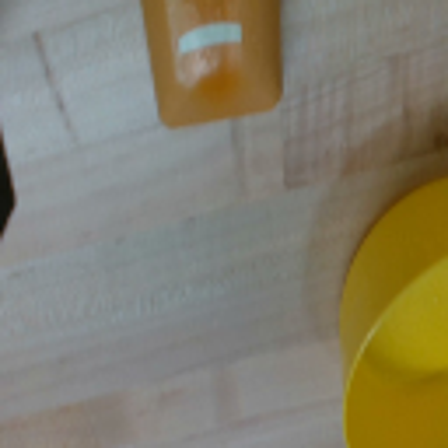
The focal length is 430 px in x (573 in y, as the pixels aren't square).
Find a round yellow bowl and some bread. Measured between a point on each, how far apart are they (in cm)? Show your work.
Round yellow bowl: pixel (407, 323), depth ≈ 22.4 cm
Bread: pixel (211, 61), depth ≈ 13.5 cm
Difference across the image ≈ 12.4 cm
Depth difference = 22.4 − 13.5 = 8.9 cm
Total distance = √(difference across the image² + depth difference²) = √(12.4² + 8.9²) = 15.3 cm
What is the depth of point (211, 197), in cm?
18.5
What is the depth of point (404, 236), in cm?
17.4
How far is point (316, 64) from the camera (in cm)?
16.4
